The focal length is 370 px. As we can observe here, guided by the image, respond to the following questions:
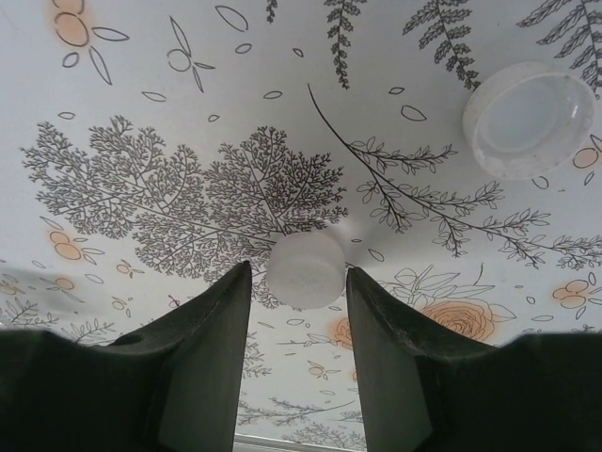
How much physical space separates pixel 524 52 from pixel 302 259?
0.307 ft

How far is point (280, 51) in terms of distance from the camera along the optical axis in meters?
0.106

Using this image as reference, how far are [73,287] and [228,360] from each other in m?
0.121

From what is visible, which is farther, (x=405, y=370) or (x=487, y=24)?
(x=487, y=24)

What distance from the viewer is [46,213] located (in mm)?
151

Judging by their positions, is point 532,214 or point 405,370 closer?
point 405,370

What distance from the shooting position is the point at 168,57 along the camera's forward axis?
110 millimetres

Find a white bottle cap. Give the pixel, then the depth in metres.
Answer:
(306, 267), 0.139 metres

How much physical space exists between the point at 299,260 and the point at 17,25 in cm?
11.3

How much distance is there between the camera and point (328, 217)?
0.141m

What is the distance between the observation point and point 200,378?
74 mm

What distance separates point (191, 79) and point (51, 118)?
0.175 feet

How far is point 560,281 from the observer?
5.97 inches

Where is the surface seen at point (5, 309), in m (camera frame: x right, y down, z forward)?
(-0.158, 0.045, 0.194)

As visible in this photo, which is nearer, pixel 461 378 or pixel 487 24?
pixel 461 378

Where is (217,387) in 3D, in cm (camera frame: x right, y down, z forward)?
(-2.0, 3.9, 8.8)

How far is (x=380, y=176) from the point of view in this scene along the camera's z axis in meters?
0.129

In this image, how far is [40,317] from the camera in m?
0.197
